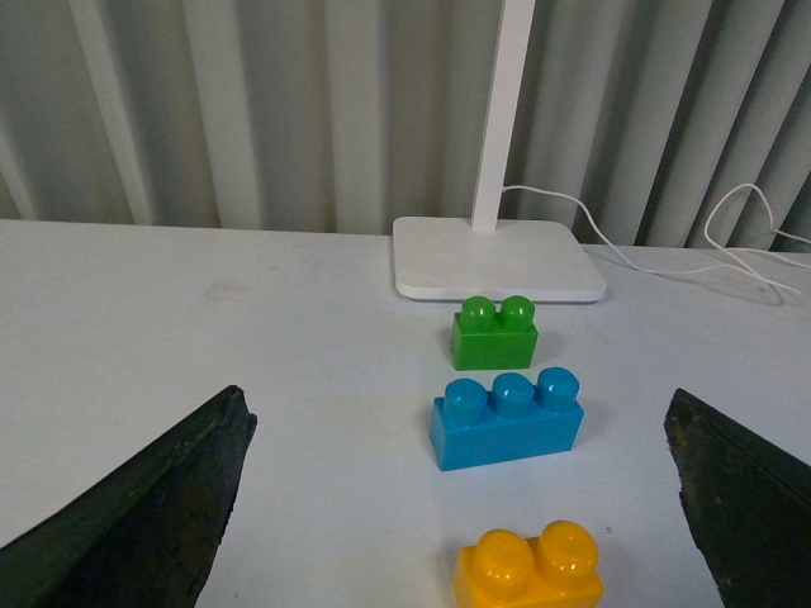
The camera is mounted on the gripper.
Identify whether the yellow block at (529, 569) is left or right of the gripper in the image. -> right
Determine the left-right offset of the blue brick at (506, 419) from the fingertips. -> 5.3 centimeters to the right
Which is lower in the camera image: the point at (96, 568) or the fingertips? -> the point at (96, 568)
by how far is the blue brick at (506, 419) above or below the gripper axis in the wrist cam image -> 15.0 centimeters down
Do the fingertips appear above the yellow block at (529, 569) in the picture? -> yes
